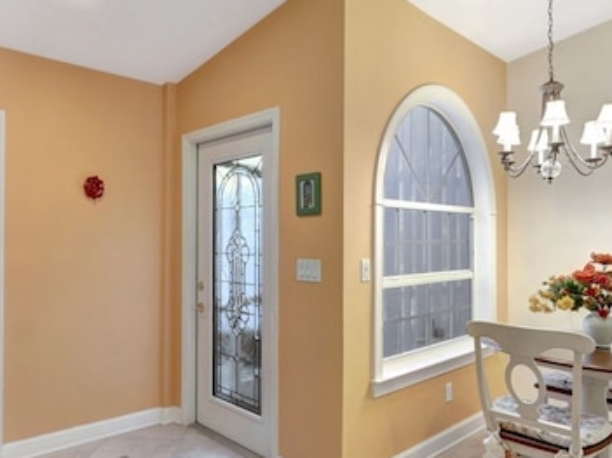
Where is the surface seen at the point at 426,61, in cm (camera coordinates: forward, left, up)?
(307, -73, 102)

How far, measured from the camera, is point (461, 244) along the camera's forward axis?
144 inches

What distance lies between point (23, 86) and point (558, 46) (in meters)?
3.69

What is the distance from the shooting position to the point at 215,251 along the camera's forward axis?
329 centimetres

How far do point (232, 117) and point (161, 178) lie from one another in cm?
78

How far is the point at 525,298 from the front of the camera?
12.6ft

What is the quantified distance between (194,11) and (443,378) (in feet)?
8.78

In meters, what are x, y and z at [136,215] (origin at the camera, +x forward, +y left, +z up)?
(3.26, 1.19, 0.09)

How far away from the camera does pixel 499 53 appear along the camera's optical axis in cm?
385

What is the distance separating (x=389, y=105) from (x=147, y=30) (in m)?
1.46

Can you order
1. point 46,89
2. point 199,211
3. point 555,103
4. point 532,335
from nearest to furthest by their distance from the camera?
point 532,335 → point 555,103 → point 46,89 → point 199,211

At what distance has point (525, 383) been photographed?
3.82 m

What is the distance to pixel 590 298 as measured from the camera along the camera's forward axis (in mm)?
2531

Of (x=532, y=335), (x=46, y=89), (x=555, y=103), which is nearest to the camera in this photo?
(x=532, y=335)

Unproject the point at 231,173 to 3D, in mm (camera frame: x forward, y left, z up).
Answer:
(3197, 512, 367)

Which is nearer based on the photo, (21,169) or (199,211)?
(21,169)

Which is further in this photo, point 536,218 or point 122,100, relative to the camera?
point 536,218

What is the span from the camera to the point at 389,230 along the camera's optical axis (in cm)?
295

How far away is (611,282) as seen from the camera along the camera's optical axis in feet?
8.31

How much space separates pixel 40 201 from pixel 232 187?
118 cm

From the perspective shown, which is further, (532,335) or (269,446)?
(269,446)

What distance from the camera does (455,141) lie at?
11.9 feet

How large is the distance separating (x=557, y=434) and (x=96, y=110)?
10.2 ft
